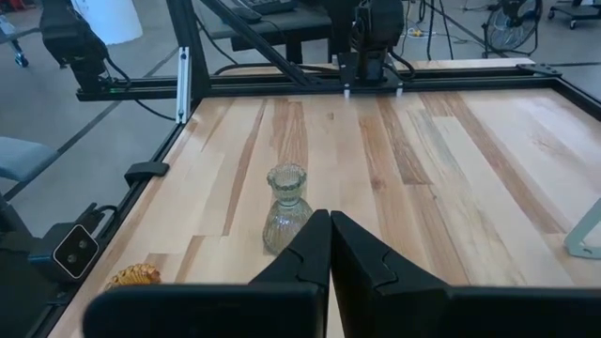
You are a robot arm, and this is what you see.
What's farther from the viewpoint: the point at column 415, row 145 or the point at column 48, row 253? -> the point at column 415, row 145
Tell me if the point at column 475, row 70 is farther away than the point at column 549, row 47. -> no
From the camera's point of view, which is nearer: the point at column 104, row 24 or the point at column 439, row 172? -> the point at column 439, row 172
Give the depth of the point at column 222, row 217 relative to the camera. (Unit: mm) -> 382 millimetres
